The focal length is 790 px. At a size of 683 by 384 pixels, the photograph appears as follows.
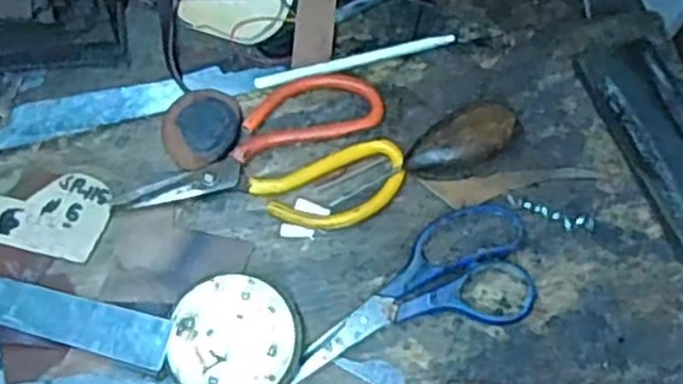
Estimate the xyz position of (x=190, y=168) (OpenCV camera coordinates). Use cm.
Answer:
(-9.7, -1.5, 50.2)

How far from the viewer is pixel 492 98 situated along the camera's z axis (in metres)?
0.528

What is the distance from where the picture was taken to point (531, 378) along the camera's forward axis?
18.29 inches

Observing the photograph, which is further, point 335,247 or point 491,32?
point 491,32

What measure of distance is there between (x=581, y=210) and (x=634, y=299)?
60 mm

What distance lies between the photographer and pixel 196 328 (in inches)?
17.66

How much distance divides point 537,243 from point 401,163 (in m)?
0.095

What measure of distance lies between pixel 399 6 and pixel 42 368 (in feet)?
1.127

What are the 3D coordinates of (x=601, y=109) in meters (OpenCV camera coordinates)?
(0.166, -0.053, 0.520)

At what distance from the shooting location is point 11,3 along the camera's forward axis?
1.561 feet

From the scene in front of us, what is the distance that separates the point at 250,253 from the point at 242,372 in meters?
0.080

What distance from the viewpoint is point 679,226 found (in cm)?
48.1

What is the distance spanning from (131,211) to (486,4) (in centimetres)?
29.0

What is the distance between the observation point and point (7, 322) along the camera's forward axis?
0.464 metres

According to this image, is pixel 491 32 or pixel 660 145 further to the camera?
pixel 491 32

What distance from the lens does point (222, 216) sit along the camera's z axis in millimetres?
500

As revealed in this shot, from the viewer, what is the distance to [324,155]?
0.514 m

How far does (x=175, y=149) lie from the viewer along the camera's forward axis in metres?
0.504

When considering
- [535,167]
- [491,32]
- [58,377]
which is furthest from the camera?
[491,32]

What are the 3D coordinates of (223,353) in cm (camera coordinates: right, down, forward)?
(-6.6, 9.0, 44.4)

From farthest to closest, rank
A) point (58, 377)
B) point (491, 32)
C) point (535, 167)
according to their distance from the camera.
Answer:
point (491, 32), point (535, 167), point (58, 377)

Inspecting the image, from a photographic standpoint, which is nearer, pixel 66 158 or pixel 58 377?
pixel 58 377

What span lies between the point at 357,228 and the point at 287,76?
0.392ft
